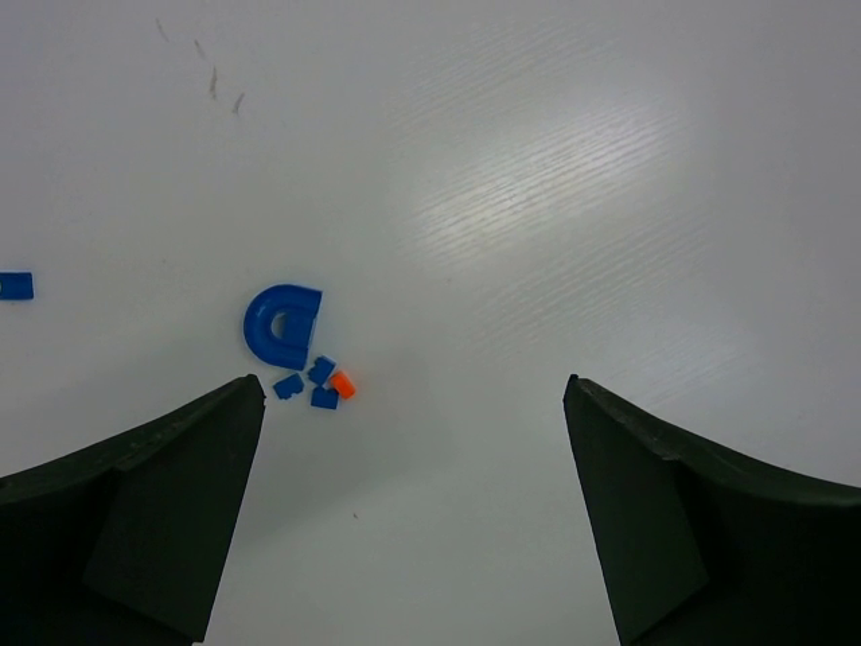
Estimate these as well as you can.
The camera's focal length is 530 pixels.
Someone directly in front of the camera, looking back at it, wants to face the blue lego seen at 16,283. Should they turn right or left? right
Which way should I push the blue lego seen at 16,283 to get it farther from the small orange lego seen at 342,384: left or right, from the camera's view? left
